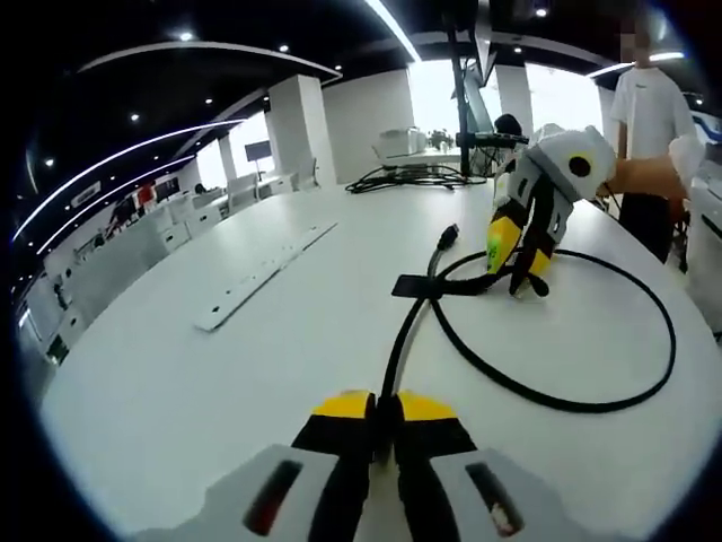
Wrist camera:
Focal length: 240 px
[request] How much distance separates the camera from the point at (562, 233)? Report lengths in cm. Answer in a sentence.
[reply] The point at (562, 233) is at a depth of 18.1 centimeters.
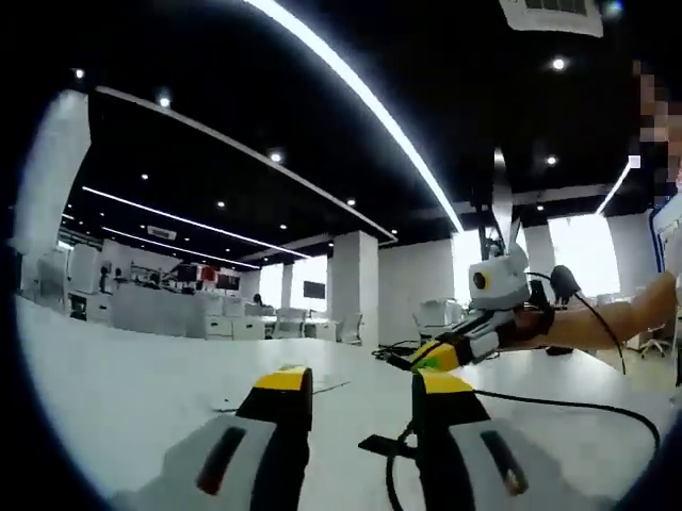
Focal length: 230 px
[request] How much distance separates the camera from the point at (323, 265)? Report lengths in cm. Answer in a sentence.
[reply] The point at (323, 265) is at a depth of 575.6 centimeters.
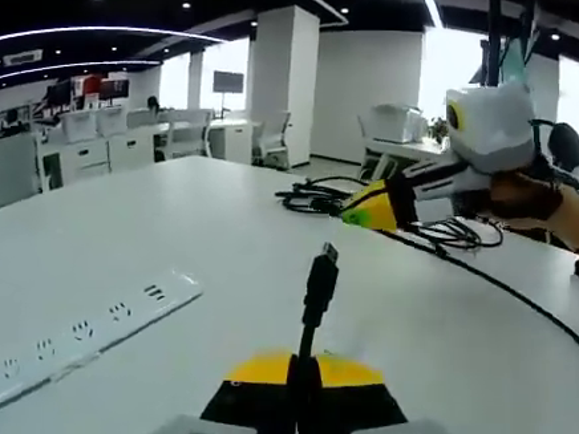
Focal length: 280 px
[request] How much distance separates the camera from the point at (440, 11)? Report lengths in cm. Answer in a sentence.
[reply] The point at (440, 11) is at a depth of 278.4 centimeters.
